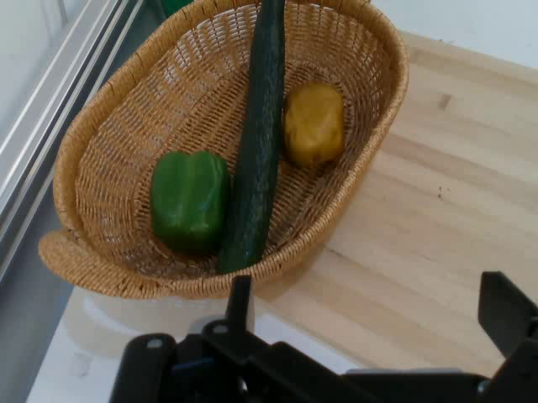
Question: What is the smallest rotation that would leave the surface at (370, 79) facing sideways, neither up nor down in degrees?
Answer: 44°

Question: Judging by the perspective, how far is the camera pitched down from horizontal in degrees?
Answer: 54°

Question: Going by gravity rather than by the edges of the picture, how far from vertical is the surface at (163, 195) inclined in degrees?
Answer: 76°

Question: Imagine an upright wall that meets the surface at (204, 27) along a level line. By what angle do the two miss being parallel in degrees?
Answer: 19°

